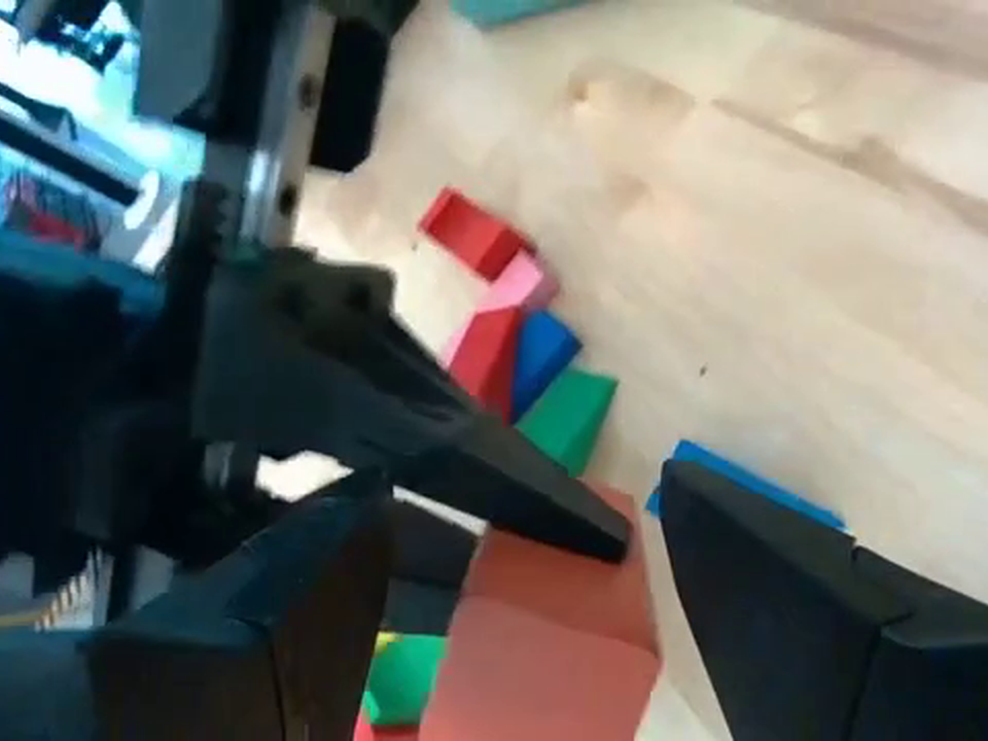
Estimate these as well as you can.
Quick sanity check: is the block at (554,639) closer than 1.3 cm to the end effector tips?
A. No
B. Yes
A
